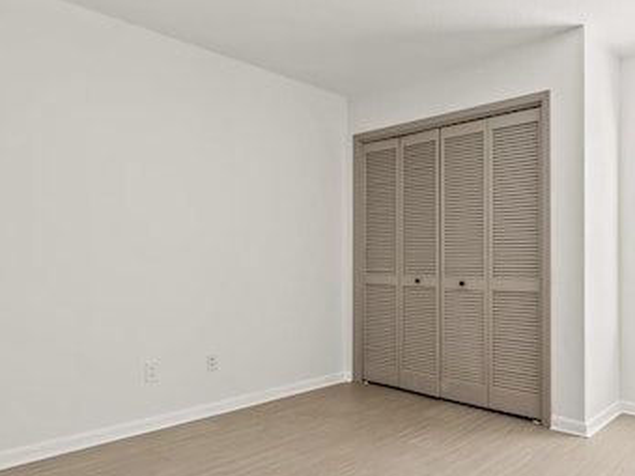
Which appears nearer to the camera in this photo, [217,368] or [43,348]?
[43,348]

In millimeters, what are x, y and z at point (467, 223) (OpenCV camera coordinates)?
(1111, -102, 3880)

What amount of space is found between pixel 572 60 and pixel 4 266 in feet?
11.4

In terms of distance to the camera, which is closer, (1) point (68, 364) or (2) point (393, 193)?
(1) point (68, 364)

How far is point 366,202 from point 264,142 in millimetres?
1093

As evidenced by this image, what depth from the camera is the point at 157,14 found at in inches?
124

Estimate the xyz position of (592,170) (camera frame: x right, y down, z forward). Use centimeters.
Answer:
(173, -41, 330)

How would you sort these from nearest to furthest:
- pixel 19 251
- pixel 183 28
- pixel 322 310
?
1. pixel 19 251
2. pixel 183 28
3. pixel 322 310

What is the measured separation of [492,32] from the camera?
3334mm

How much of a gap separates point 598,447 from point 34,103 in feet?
12.0

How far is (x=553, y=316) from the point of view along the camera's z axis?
3.33m

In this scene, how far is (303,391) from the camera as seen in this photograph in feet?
13.7

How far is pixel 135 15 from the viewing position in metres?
3.17

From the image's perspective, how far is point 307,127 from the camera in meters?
4.34

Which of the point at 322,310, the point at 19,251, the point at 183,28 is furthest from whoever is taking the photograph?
the point at 322,310

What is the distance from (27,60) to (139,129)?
675mm

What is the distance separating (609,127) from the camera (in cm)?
354

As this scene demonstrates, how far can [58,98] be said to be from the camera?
9.71 feet

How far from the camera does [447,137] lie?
4.02 metres

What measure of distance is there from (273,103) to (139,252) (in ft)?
5.22

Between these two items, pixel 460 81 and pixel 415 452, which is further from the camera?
pixel 460 81

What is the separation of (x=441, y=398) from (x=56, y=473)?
8.63 feet

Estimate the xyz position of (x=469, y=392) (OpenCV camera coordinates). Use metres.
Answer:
(1.11, 1.14, 3.78)
